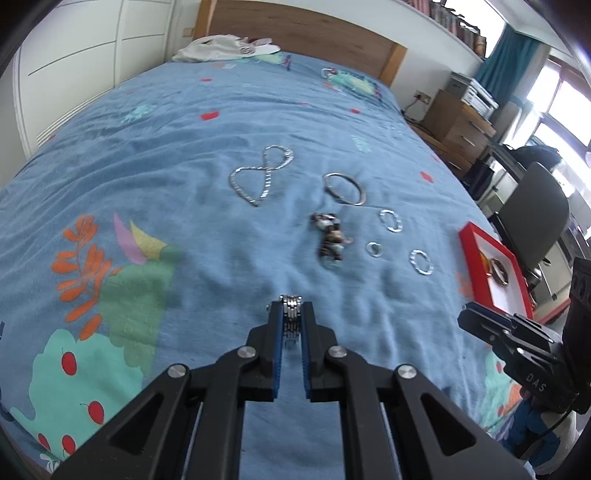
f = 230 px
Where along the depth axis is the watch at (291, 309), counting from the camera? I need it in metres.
0.115 meters.
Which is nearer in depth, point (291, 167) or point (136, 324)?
Point (136, 324).
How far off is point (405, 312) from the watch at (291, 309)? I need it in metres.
0.180 meters.
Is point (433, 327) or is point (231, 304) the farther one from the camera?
Point (433, 327).
